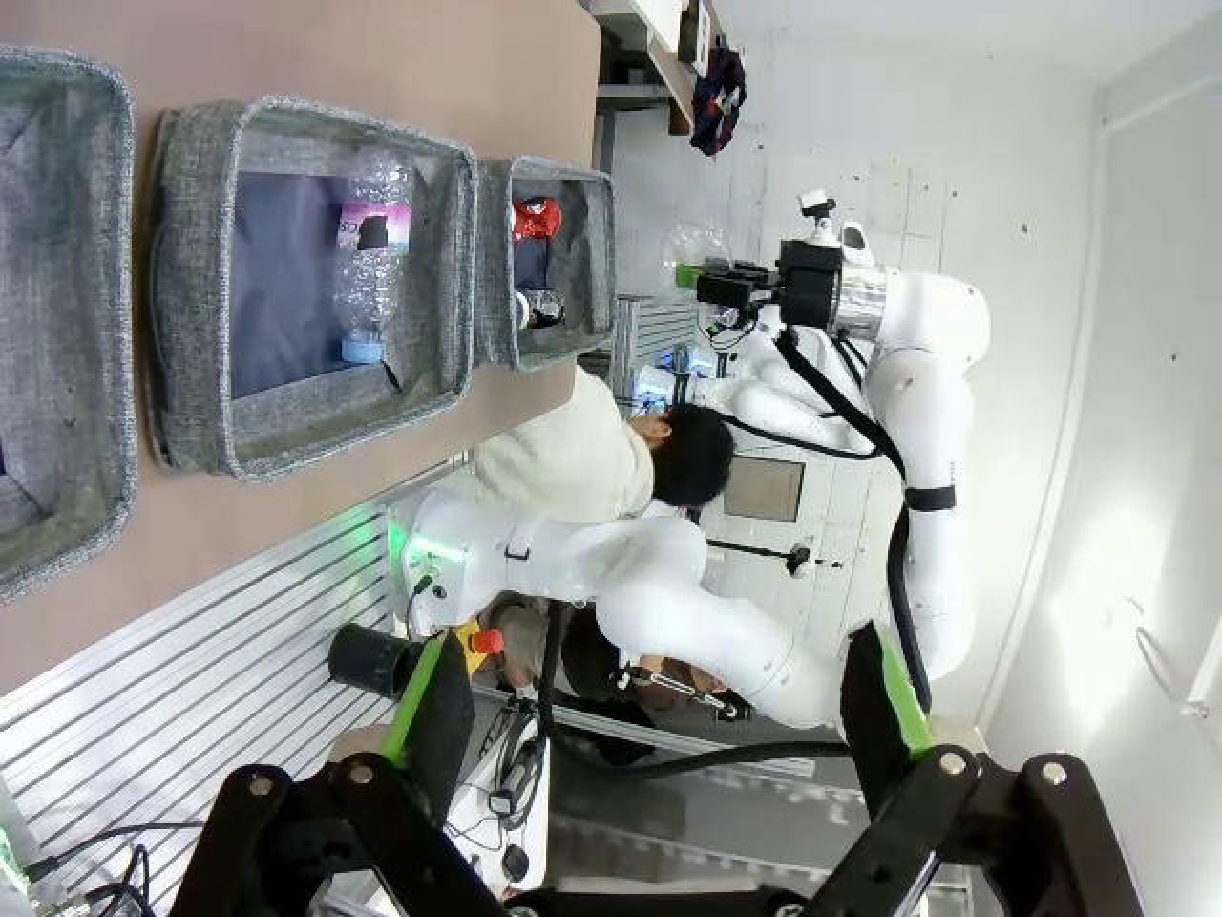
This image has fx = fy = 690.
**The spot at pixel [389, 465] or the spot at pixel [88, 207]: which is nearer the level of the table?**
The spot at pixel [389, 465]

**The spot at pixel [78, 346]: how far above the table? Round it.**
About 4 cm

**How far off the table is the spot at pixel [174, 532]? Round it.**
About 0 cm

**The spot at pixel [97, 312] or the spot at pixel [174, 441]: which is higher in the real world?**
The spot at pixel [97, 312]

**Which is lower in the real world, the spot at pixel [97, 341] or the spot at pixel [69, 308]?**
The spot at pixel [69, 308]

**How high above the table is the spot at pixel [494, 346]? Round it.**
About 6 cm

